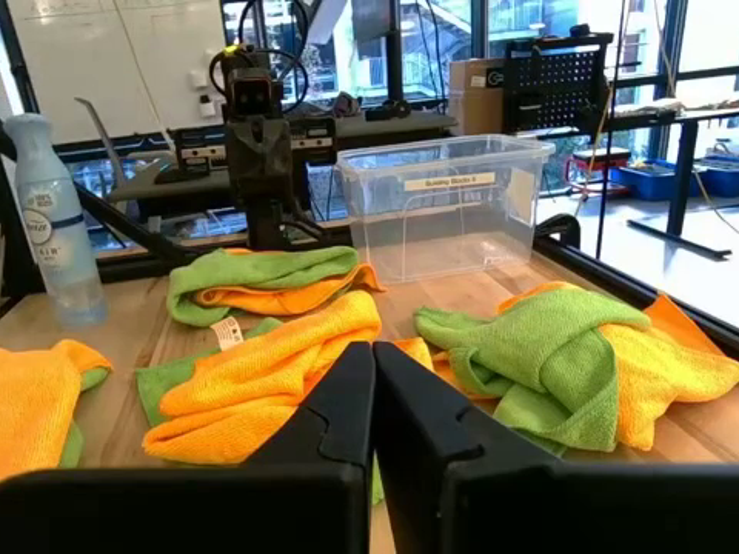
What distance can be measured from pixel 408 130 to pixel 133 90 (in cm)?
258.2

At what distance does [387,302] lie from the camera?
1.920 feet

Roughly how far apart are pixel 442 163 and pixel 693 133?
3.19 meters

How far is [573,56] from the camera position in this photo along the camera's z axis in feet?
7.64

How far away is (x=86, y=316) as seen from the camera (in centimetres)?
56.9

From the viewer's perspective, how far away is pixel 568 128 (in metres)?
2.45

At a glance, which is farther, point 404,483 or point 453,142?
point 453,142

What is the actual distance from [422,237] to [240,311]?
0.775ft

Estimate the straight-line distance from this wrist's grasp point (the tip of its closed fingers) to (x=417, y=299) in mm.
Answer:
483

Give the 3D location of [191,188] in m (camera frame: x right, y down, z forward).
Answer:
(-0.389, -0.194, 1.068)

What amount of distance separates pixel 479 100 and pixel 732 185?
2.76 m

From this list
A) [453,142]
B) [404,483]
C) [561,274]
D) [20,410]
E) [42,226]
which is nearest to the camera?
[404,483]

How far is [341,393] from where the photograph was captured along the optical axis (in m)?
0.08

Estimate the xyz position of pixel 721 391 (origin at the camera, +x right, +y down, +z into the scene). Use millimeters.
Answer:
(253, 83, 378)

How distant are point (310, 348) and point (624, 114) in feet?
8.80

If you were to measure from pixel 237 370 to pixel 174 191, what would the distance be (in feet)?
2.73

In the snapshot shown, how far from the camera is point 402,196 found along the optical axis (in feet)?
1.91

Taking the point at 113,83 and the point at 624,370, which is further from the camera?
the point at 113,83

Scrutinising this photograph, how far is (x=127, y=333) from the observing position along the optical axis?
552 mm

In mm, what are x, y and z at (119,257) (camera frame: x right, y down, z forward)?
(-391, -30, 752)

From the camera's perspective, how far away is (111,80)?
294.3 centimetres

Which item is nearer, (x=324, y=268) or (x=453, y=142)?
(x=324, y=268)

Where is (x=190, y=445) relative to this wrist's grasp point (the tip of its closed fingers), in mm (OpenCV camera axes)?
(-117, 89, 202)

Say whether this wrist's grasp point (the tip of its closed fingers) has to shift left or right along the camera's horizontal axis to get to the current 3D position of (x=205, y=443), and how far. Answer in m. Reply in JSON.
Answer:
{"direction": "left", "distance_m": 0.106}

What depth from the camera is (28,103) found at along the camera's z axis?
2.87 m

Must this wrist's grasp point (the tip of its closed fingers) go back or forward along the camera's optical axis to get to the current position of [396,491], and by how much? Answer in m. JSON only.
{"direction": "back", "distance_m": 0.026}

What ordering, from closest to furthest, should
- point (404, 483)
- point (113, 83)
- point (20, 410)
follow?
point (404, 483)
point (20, 410)
point (113, 83)
